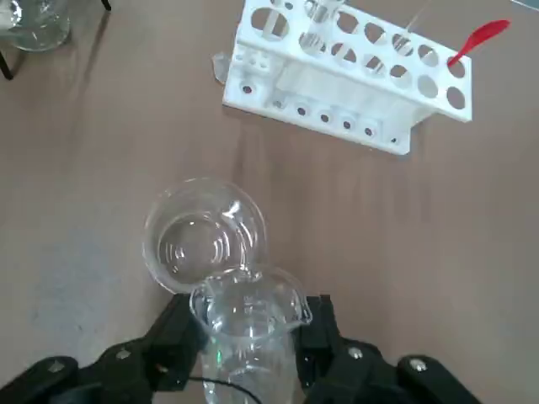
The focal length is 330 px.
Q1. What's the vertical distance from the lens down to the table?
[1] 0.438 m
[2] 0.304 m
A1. 2

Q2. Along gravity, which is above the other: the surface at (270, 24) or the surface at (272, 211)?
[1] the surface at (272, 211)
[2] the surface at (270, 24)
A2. 2

